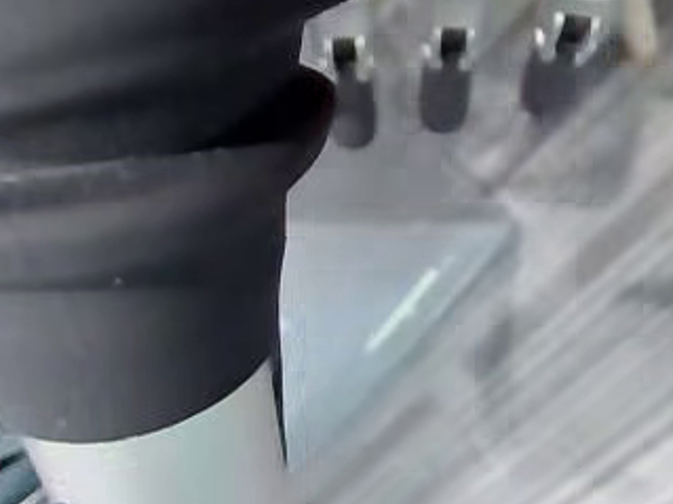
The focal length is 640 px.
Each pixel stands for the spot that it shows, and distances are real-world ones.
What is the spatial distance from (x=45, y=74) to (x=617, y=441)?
0.700 meters

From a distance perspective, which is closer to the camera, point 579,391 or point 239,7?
point 239,7

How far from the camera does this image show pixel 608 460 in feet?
2.129

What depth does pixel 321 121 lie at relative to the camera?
64 mm

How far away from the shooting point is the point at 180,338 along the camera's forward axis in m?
0.063

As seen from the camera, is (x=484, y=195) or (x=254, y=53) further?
(x=484, y=195)

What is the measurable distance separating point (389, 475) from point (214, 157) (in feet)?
2.603

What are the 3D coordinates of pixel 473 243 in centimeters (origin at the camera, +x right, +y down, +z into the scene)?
(13.1, -0.7, 59.8)

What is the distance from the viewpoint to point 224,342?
0.066 m

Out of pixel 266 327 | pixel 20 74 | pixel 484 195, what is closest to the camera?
pixel 20 74

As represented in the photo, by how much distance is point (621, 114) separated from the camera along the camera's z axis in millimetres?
572

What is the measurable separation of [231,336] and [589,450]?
681 millimetres

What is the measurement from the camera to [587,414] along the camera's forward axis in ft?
2.134

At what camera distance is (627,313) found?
0.608 m

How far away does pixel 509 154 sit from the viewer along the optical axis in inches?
24.94

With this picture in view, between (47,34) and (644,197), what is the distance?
2.032 feet

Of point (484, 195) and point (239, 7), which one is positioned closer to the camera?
point (239, 7)

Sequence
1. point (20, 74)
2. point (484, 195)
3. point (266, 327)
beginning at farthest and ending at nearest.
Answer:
point (484, 195) > point (266, 327) > point (20, 74)

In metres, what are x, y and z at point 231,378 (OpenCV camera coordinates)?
(-0.010, 0.013, 0.068)

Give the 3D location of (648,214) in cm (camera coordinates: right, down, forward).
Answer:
(29.9, -3.5, 57.9)

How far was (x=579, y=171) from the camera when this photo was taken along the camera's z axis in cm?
60.3

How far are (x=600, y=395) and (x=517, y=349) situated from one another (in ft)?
0.310

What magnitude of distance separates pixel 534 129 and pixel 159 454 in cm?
60.8
